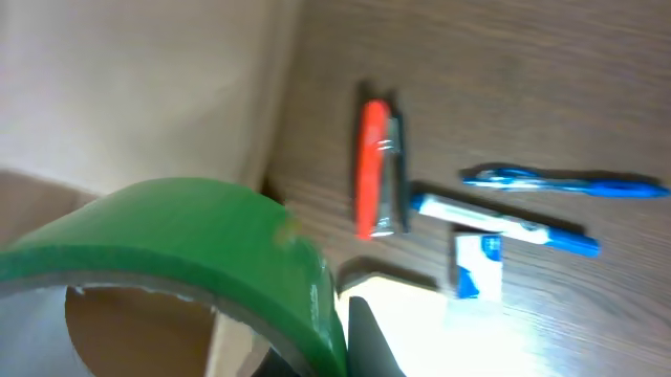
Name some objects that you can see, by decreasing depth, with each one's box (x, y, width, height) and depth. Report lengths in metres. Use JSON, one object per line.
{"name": "blue and white eraser", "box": [455, 234, 47, 68], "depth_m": 0.256}
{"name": "blue pen", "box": [462, 168, 208, 31], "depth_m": 0.255}
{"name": "blue pen", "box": [411, 194, 189, 64], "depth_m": 0.254}

